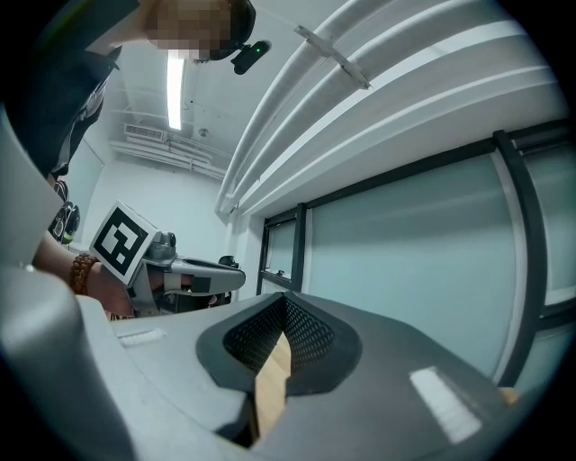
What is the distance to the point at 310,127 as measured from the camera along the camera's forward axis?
0.78 m

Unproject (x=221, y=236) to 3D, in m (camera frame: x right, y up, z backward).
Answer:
(-1.427, -0.179, -2.734)

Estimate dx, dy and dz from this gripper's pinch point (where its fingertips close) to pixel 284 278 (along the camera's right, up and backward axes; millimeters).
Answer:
(-38, -554, -1462)

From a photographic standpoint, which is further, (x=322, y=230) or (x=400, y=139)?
(x=322, y=230)

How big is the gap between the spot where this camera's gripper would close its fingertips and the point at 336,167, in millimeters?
900

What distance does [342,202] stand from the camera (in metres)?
1.14

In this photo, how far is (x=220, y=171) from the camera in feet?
8.35

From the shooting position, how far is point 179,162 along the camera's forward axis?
6.946ft

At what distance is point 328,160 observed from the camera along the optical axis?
86.1 centimetres

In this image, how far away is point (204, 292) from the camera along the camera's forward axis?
140 mm

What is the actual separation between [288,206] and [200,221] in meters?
2.04

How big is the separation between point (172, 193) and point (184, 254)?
1.28 metres

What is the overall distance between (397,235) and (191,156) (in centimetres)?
331.2

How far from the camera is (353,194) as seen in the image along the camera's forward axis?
105.2 cm

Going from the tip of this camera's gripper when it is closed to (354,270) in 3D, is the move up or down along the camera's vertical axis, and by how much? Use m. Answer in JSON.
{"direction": "down", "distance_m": 0.262}

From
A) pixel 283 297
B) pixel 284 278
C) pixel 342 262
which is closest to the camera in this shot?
pixel 283 297

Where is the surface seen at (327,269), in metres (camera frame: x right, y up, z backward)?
(0.339, -0.367, -1.145)

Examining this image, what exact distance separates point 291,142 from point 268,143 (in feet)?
0.62

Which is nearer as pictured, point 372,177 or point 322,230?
point 372,177

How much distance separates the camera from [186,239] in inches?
91.56

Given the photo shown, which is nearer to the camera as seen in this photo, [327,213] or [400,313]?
[400,313]

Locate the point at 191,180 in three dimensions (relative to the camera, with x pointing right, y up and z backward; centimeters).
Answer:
(-209.6, 102.3, -247.9)

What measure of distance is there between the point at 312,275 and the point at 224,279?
4.043 feet

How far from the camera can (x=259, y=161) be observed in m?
1.13

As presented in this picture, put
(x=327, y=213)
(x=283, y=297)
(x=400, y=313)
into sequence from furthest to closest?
(x=327, y=213) → (x=400, y=313) → (x=283, y=297)

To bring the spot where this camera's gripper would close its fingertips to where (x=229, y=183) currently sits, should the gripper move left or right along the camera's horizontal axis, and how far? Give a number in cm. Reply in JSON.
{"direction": "left", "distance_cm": 72.5}

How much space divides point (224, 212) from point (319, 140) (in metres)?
2.42
